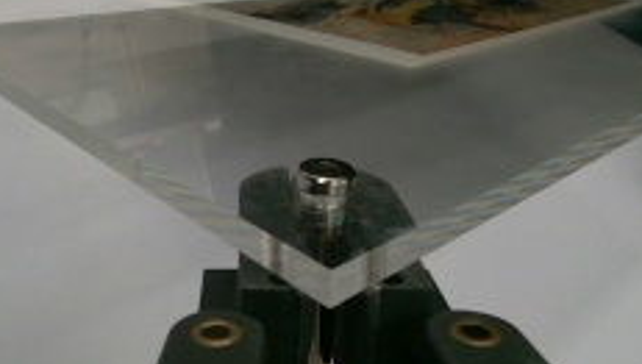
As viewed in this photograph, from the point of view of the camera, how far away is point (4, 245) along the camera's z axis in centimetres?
15.7

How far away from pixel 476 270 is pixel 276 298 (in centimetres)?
15.0

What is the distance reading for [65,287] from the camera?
6.07 inches

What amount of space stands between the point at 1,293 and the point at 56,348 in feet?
0.073

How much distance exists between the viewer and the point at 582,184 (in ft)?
0.928

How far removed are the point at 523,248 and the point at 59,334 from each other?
167 millimetres

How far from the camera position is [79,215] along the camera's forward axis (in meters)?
0.174

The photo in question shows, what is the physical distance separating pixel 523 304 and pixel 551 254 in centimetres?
3.4

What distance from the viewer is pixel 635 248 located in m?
0.258

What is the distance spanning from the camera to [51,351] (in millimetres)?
140

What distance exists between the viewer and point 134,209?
18.3cm

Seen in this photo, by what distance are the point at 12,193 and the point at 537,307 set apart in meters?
0.174

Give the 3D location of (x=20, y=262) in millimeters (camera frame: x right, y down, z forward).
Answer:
(-82, 22, 155)

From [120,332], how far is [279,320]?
0.284 feet

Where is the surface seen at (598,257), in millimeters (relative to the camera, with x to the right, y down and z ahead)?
(106, 29, 246)

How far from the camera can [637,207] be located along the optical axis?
0.283 m

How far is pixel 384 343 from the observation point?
79mm

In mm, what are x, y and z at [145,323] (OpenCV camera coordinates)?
(-47, 38, 155)
